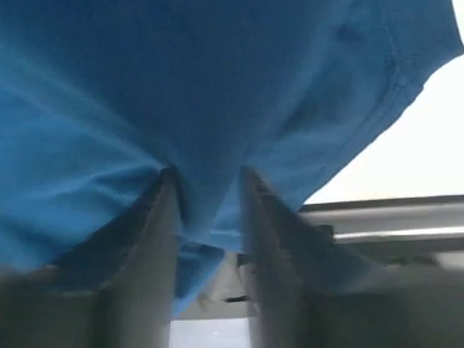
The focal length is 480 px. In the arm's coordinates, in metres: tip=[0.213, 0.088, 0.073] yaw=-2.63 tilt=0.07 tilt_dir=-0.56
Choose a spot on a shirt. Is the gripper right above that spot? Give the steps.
Shirt: pixel (125, 1)
Where the gripper would land: (210, 78)
Offset right in the picture: about -0.029 m
Offset up in the picture: about 0.028 m
Picture right, in the arm's axes = (cos(yaw), sin(yaw)) = (cos(-2.63), sin(-2.63)) = (-0.872, -0.490)
Picture up, in the arm's axes = (-sin(yaw), cos(yaw)) = (0.490, -0.872)
Move = offset right * picture right + offset up * picture up = -0.029 * (-0.872, -0.490) + 0.028 * (0.490, -0.872) = (0.039, -0.010) m
Target = tip + move = (0.213, 0.088) + (0.039, -0.010) = (0.252, 0.078) m
Length of the move = sqrt(0.039^2 + (-0.010)^2) = 0.040 m
Lined up (within 0.02 m)? 0.040 >= 0.02, so no
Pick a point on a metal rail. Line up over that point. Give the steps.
Metal rail: pixel (459, 218)
Where the gripper would land: (210, 78)
Offset right in the picture: about 0.148 m
Offset up in the picture: about -0.127 m
Picture right, in the arm's axes = (cos(yaw), sin(yaw)) = (cos(-2.63), sin(-2.63)) = (-0.872, -0.490)
Picture up, in the arm's axes = (-sin(yaw), cos(yaw)) = (0.490, -0.872)
Move = offset right * picture right + offset up * picture up = 0.148 * (-0.872, -0.490) + (-0.127) * (0.490, -0.872) = (-0.191, 0.038) m
Target = tip + move = (0.213, 0.088) + (-0.191, 0.038) = (0.022, 0.126) m
Length of the move = sqrt((-0.191)^2 + 0.038^2) = 0.195 m
Lined up before the move (within 0.02 m)? 0.195 >= 0.02, so no
